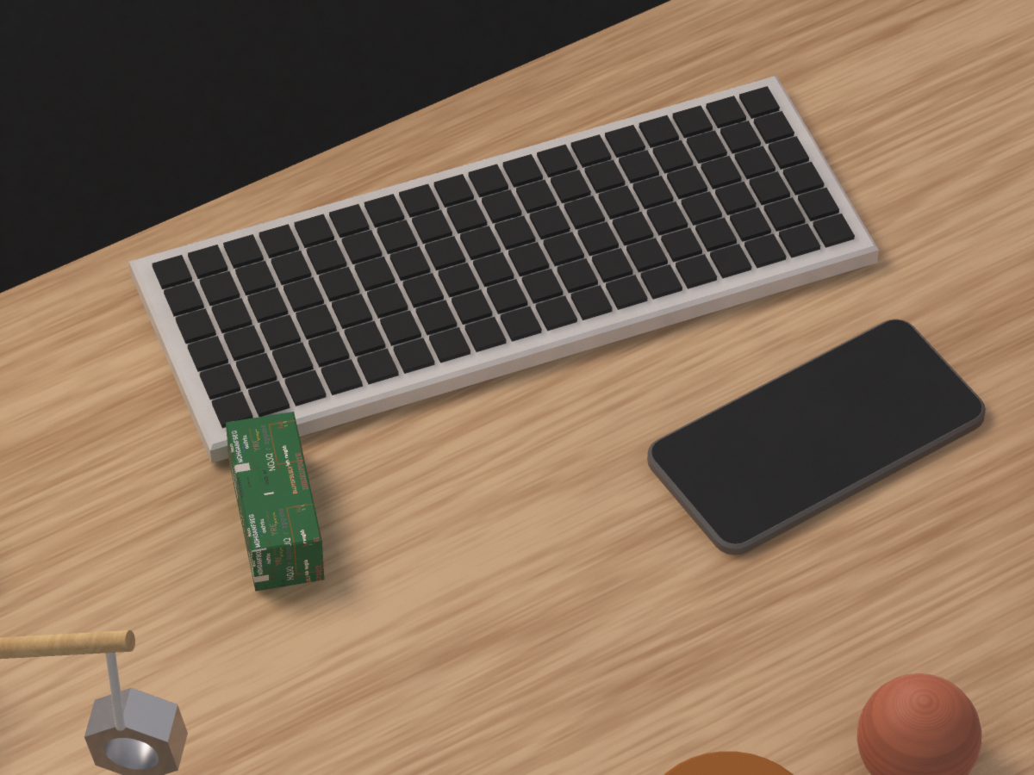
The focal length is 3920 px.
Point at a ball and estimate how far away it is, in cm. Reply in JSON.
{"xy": [918, 728], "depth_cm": 176.0}
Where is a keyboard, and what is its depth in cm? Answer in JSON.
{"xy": [501, 263], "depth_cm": 197.8}
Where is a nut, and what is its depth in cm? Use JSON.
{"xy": [140, 736], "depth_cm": 143.1}
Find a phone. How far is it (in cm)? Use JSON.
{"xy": [815, 436], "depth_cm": 192.1}
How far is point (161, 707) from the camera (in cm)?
143.8
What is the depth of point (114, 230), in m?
2.44
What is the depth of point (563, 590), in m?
1.87
